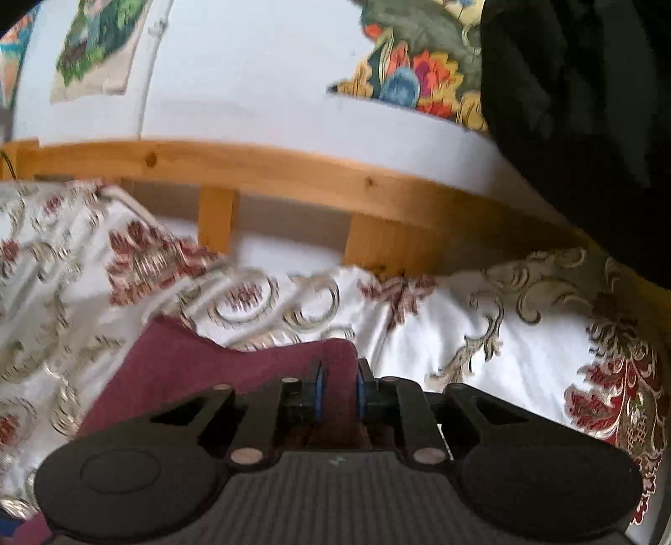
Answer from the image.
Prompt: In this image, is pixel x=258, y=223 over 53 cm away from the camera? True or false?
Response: False.

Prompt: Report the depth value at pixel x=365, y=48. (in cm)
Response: ~31.8 cm.

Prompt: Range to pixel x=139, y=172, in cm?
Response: ~33.6 cm.

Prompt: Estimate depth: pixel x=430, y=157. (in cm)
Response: ~37.2 cm.

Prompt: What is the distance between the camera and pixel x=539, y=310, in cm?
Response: ~22.7 cm.

